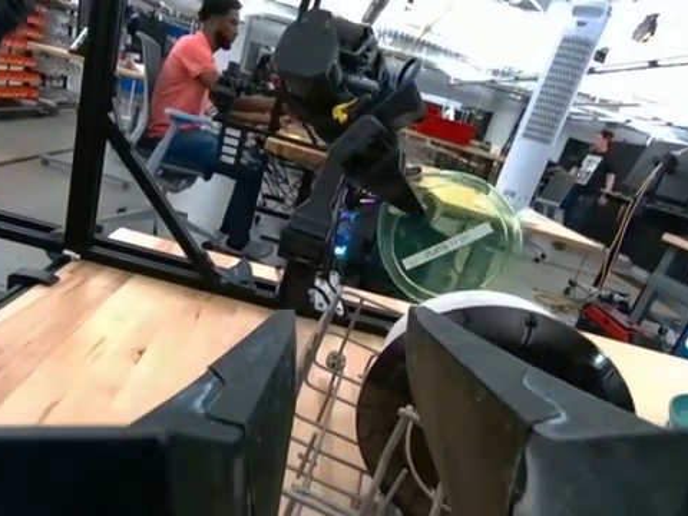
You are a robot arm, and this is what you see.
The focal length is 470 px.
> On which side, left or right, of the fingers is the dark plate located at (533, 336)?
Right.
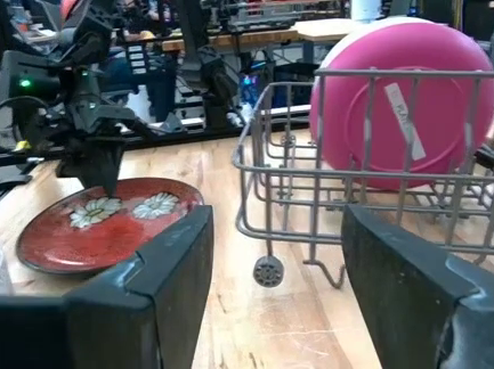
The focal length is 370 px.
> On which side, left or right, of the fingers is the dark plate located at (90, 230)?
Left.
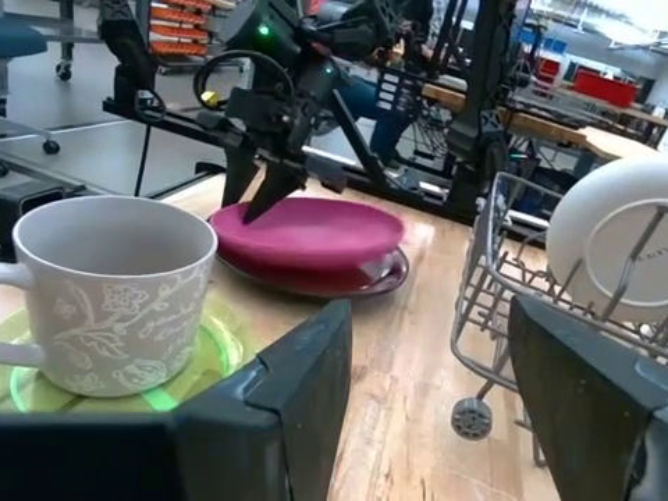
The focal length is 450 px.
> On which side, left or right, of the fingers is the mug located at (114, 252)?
Left.
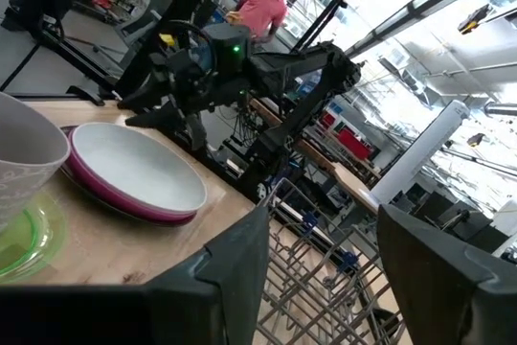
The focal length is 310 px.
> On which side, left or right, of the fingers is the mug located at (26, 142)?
Left.
